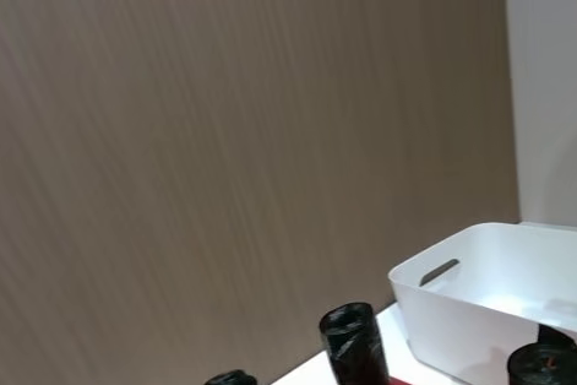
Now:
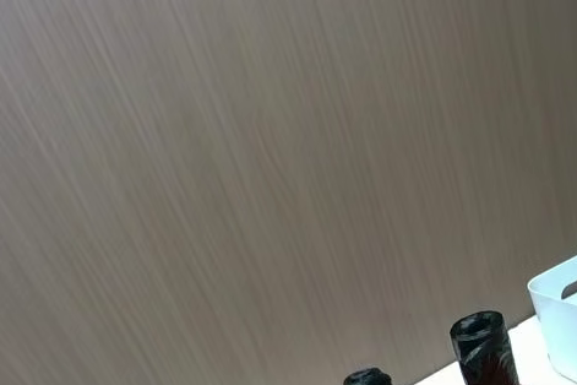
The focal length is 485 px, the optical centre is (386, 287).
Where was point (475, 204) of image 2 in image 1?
[334, 192]
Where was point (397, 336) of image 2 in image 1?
[254, 332]
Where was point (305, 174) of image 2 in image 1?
[143, 150]
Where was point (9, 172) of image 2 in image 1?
out of view
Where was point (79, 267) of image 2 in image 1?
out of view
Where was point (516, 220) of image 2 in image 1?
[373, 209]
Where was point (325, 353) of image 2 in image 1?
[171, 355]
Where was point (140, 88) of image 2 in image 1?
out of view
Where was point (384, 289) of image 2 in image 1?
[238, 282]
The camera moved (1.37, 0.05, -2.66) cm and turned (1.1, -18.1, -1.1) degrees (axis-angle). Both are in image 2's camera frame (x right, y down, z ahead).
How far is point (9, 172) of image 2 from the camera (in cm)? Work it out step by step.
In image 1: out of view, so can't triangulate
Depth ≈ 41.6 cm
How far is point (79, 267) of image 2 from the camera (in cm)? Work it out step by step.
In image 1: out of view, so can't triangulate
Depth ≈ 45.3 cm
